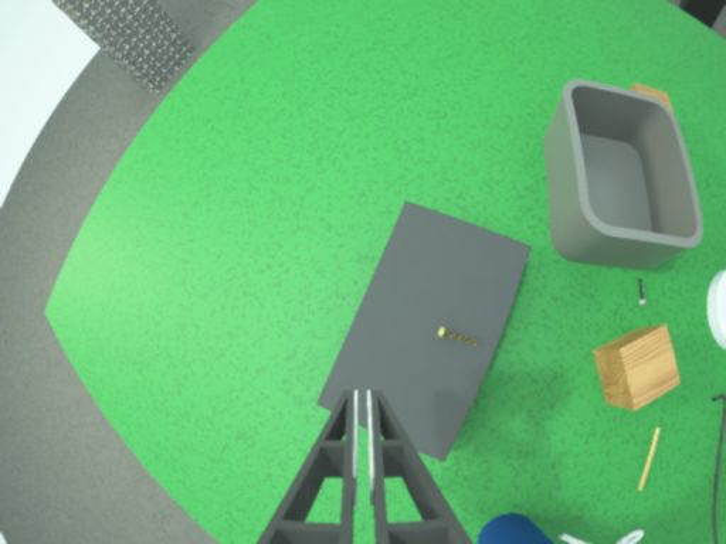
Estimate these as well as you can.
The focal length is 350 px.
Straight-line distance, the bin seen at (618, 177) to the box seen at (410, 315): 26 centimetres.
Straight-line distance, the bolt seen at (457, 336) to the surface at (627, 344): 14 centimetres.
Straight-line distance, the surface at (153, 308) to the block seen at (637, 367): 48 centimetres.
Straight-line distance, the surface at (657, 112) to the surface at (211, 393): 53 centimetres.
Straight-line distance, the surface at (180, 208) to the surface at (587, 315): 46 centimetres.
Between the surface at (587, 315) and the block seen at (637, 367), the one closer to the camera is the block seen at (637, 367).
